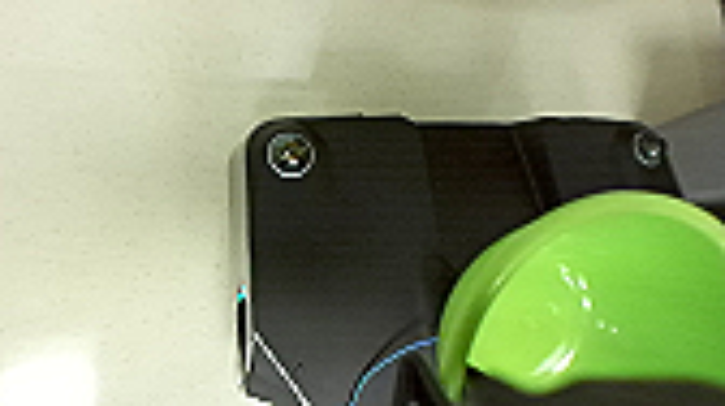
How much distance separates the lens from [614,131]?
606 millimetres

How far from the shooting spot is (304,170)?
46.3 centimetres

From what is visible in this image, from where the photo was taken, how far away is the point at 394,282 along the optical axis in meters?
0.451

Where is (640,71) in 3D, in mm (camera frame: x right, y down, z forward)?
(744, -353, 1044)

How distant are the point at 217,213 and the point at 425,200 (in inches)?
16.07

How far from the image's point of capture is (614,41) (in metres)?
1.041

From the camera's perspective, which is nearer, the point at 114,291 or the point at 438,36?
the point at 114,291

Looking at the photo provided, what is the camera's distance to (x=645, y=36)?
3.511 feet

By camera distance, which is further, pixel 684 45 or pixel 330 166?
pixel 684 45

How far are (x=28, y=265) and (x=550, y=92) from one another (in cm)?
112.1

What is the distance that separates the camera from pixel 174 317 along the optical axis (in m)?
0.669

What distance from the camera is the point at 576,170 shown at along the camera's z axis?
1.862 feet

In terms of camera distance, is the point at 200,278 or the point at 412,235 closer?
the point at 412,235

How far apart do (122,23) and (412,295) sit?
0.734 m

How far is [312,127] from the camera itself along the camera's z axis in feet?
1.595

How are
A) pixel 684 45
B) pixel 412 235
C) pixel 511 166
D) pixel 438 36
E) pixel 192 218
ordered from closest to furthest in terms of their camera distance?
1. pixel 412 235
2. pixel 511 166
3. pixel 192 218
4. pixel 438 36
5. pixel 684 45

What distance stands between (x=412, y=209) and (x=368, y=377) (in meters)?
0.198

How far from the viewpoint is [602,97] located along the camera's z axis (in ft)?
3.270

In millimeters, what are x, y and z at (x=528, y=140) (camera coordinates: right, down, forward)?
(251, -95, 592)

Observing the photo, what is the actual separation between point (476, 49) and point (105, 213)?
2.785ft

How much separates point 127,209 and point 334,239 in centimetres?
44.3

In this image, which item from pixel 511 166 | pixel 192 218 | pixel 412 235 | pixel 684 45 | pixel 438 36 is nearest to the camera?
pixel 412 235

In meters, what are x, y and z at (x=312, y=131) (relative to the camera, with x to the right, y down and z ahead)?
(-0.061, -0.088, 0.484)
